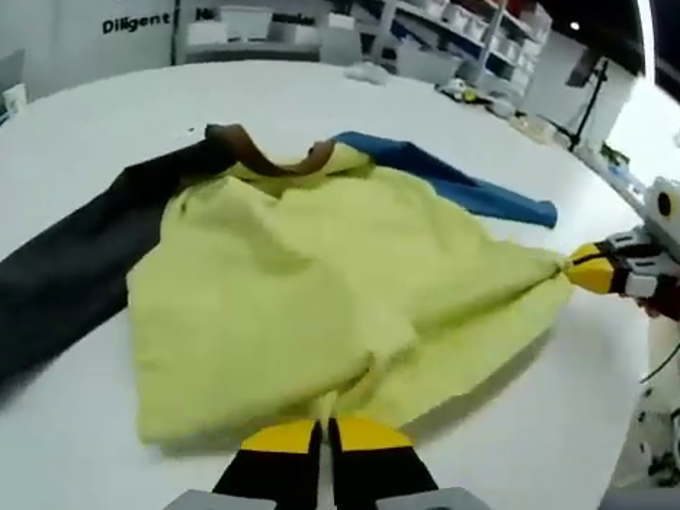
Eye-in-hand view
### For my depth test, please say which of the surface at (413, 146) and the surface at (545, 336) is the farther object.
The surface at (413, 146)

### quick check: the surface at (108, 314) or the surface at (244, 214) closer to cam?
The surface at (108, 314)

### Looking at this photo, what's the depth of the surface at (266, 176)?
262 mm

